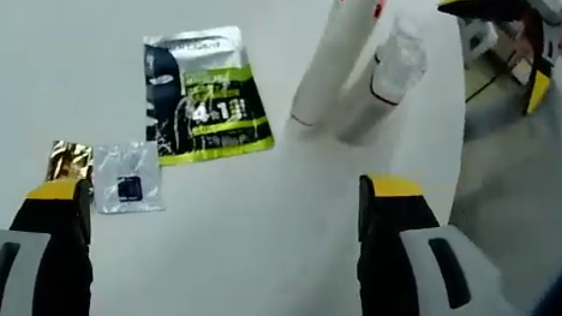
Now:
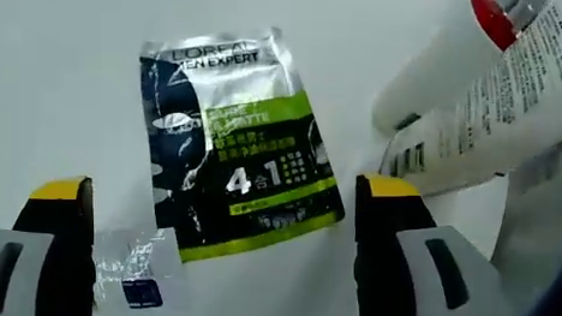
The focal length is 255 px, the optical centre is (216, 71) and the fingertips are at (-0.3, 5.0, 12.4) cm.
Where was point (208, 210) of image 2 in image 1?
[179, 132]
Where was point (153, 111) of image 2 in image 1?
[149, 75]
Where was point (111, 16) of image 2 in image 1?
[124, 20]
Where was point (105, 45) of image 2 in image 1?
[120, 37]
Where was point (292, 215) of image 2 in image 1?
[235, 138]
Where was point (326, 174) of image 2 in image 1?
[259, 115]
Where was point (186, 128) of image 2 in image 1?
[170, 83]
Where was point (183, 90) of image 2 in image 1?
[169, 62]
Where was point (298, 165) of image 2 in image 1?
[240, 107]
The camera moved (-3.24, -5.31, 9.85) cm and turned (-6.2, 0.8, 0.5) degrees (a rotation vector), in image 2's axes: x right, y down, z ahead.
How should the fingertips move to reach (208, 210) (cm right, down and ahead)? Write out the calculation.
In image 1: (179, 132)
Lens distortion: too large to triangulate
Depth ≈ 13.8 cm
Right of the camera ≈ -0.5 cm
Down from the camera ≈ 8.4 cm
Offset = (right, down, depth) − fingertips = (-0.5, 8.4, 13.8) − (-0.3, 5.0, 12.4) = (-0.2, 3.4, 1.4) cm
Is that point where the fingertips would close? no
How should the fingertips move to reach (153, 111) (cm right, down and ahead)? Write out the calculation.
In image 1: (149, 75)
Lens distortion: small
Without the rotation = (149, 75) rotated by (6.2, -0.8, -0.5) degrees = (145, 48)
Shift in y = 48 − 111 = -63 px
Pixels from centre = 48 − 71 = -23 px
Depth = (focal length × move down − pixels from centre × move ahead) ÷ shift = (255 × (-5.31) − (-23) × 9.85) ÷ (-63) = (-1354.05 − (-226.55)) ÷ (-63) = -1127.5 ÷ (-63) = 17.9 cm
Right of the camera ≈ -4.6 cm
Down from the camera ≈ 2.8 cm
Offset = (right, down, depth) − fingertips = (-4.6, 2.8, 17.9) − (-0.3, 5.0, 12.4) = (-4.3, -2.2, 5.5) cm
Is that point where the fingertips would close? no
